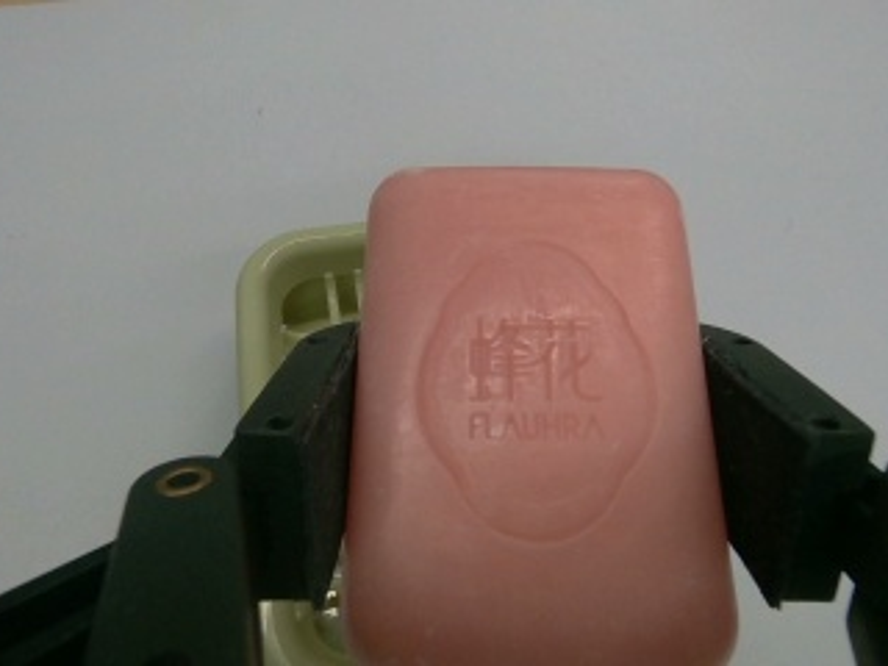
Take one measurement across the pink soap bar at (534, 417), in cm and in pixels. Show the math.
Real size ≈ 4.8 cm
Edges: (356, 417), (709, 417)
Size in the image = 709 − 356 = 353 px
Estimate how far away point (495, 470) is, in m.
0.077
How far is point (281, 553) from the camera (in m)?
0.071
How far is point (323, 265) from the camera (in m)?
0.177
